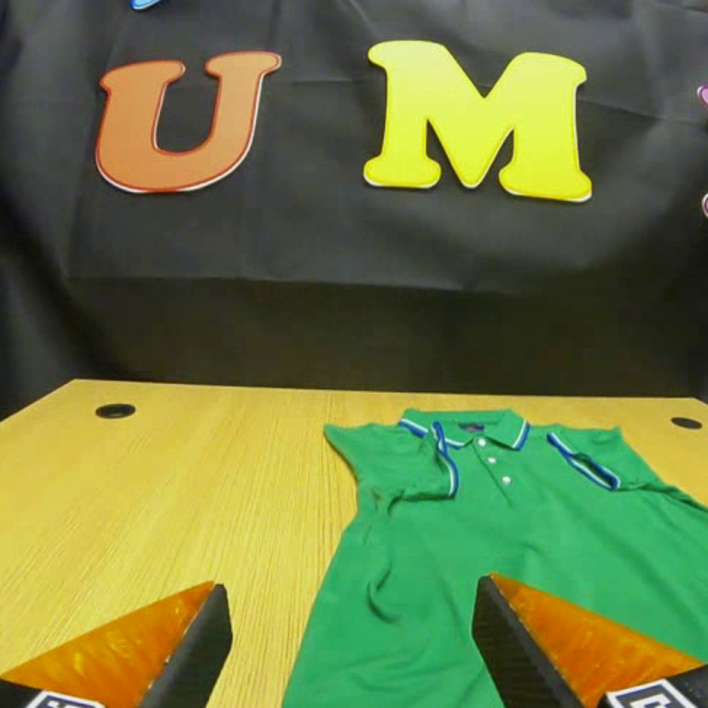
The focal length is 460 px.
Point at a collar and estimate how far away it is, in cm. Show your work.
Location: (500, 423)
Opposite edges: (399, 424), (529, 430)
Apparent span = √((529 − 399)² + (430 − 424)²) = 130 px
Actual span ≈ 16.1 cm
Distance = focal length × actual span / apparent span = 460 × 16.1 / 130 = 57.0 cm
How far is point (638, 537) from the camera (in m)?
0.319
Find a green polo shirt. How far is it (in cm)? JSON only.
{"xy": [495, 493], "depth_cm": 40.5}
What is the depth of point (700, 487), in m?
0.391
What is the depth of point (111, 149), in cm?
59.4
